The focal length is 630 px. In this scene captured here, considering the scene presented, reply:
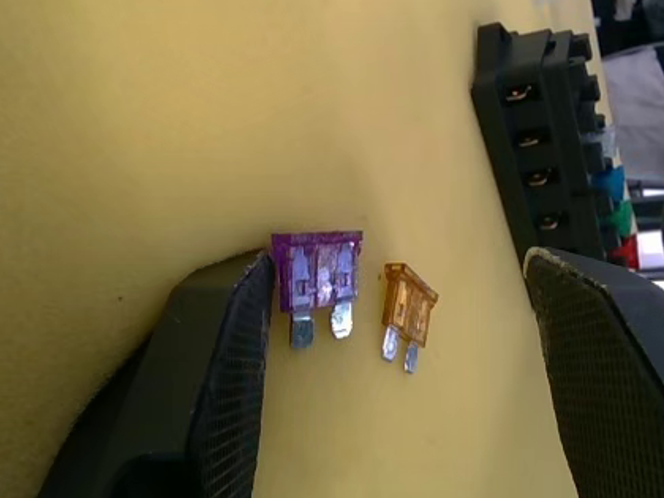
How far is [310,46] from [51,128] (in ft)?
0.18

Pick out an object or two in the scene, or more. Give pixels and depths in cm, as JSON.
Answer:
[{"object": "purple fuse", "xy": [315, 274], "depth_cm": 10.2}, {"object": "orange fuse", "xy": [408, 305], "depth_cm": 13.5}]

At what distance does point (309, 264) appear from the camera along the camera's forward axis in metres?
0.10

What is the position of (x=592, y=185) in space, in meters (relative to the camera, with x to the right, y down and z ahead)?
(0.084, -0.021, 0.201)

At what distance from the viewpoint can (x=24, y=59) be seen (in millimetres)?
67

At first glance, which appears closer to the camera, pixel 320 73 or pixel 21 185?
pixel 21 185

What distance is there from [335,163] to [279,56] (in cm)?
2.3

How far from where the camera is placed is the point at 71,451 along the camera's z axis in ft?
0.21

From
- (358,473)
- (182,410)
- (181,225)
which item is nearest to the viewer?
(182,410)

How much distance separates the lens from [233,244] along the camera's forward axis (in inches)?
3.65

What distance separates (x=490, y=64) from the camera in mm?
194

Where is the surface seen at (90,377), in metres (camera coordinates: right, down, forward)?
(-0.028, 0.015, 0.073)

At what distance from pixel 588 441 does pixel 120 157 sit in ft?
0.22

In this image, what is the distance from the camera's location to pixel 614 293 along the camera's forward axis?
2.80 inches

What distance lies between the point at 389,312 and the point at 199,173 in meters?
0.06

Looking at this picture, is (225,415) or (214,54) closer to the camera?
(225,415)

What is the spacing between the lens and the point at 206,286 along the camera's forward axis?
7.5cm

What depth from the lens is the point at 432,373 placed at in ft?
0.48
